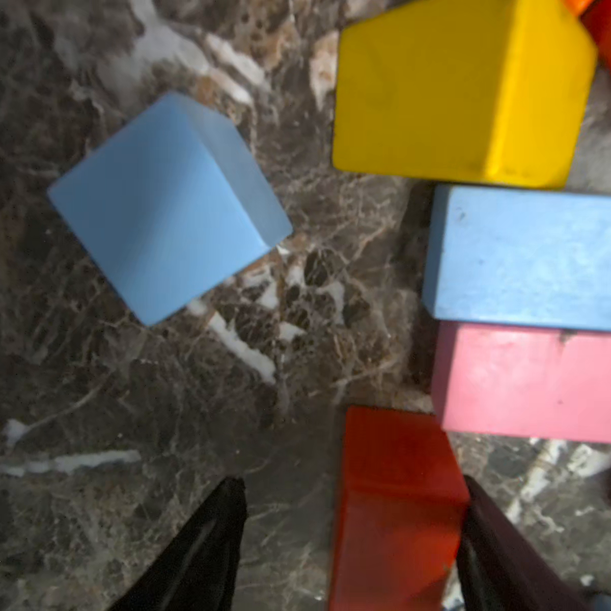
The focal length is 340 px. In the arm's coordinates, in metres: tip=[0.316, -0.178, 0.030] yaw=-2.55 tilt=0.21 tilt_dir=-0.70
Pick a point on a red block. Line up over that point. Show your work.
Red block: at (402, 489)
Spot straight below the gripper: (341, 490)
Gap right in the image ≈ 0.014 m
Gap up in the image ≈ 0.014 m
Image right, in the arm's axes = (cos(yaw), sin(yaw)) = (cos(-2.55), sin(-2.55)) = (-0.830, -0.558)
Image up, in the arm's axes = (-sin(yaw), cos(yaw)) = (0.558, -0.830)
Move = gap right · image right + gap up · image up = 0.014 · (-0.830, -0.558) + 0.014 · (0.558, -0.830) = (-0.004, -0.019) m
Goal = tip + move = (0.316, -0.178) + (-0.004, -0.019) = (0.312, -0.197) m
Distance to move = √((-0.004)² + (-0.019)²) = 0.019 m
Lined up before moving (within 0.02 m)? 0.019 < 0.02, so yes
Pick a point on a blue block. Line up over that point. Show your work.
Blue block: at (171, 211)
Spot straight below the gripper: (341, 490)
Gap right in the image ≈ -0.030 m
Gap up in the image ≈ 0.072 m
Image right, in the arm's axes = (cos(yaw), sin(yaw)) = (cos(-2.55), sin(-2.55)) = (-0.830, -0.558)
Image up, in the arm's axes = (-sin(yaw), cos(yaw)) = (0.558, -0.830)
Move = gap right · image right + gap up · image up = -0.030 · (-0.830, -0.558) + 0.072 · (0.558, -0.830) = (0.065, -0.043) m
Goal = tip + move = (0.316, -0.178) + (0.065, -0.043) = (0.381, -0.221) m
Distance to move = √(0.065² + (-0.043)²) = 0.078 m
Lined up before moving (within 0.02 m)? 0.078 ≥ 0.02, so no
